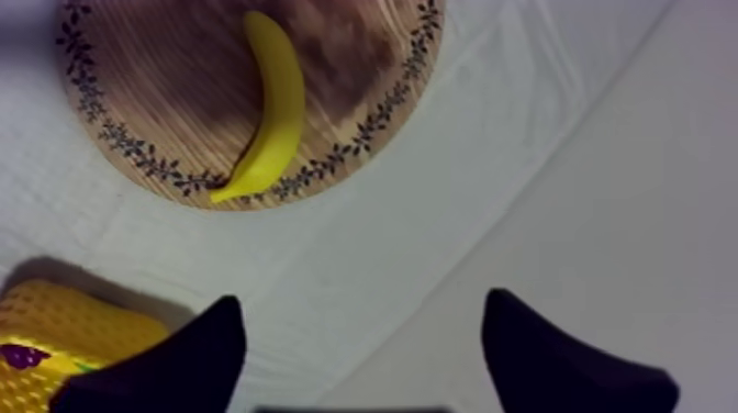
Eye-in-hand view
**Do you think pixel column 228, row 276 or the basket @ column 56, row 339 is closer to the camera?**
Looking at pixel column 228, row 276 and the basket @ column 56, row 339, the camera sits closer to the basket @ column 56, row 339.

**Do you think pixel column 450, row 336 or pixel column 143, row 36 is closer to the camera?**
Looking at pixel column 450, row 336 and pixel column 143, row 36, the camera sits closer to pixel column 143, row 36.

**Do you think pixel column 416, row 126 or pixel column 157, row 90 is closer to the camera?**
Looking at pixel column 416, row 126 and pixel column 157, row 90, the camera sits closer to pixel column 157, row 90.

